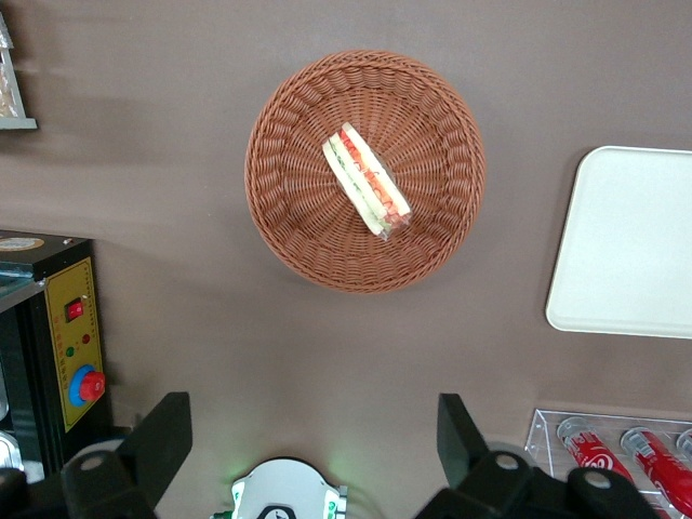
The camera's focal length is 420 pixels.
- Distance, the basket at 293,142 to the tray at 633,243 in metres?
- approx. 0.487 meters
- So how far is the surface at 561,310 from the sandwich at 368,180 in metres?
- approx. 0.365 meters
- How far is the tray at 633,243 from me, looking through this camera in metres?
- approx. 0.582 meters
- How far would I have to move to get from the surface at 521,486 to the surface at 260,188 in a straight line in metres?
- approx. 0.478 meters
